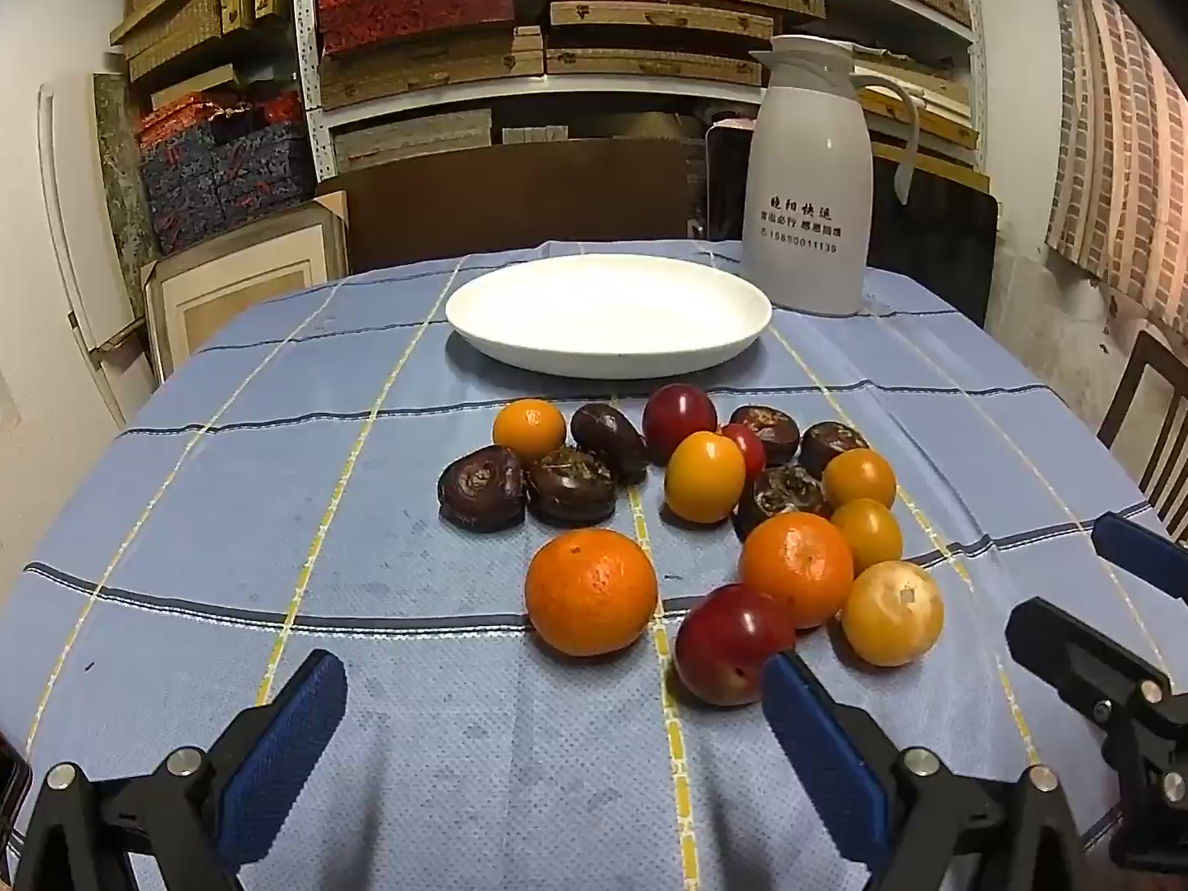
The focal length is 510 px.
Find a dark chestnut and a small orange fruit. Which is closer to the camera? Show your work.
Dark chestnut: at (479, 490), depth: about 22.7 cm
Small orange fruit: at (589, 587), depth: about 16.3 cm
Depths: 16.3 < 22.7
Answer: small orange fruit
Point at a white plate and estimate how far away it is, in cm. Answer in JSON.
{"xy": [589, 315], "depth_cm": 41.8}
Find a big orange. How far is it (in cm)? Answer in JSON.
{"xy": [796, 556], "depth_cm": 16.6}
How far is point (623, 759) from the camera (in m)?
0.15
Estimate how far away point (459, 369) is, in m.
0.36
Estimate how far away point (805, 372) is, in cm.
34.1
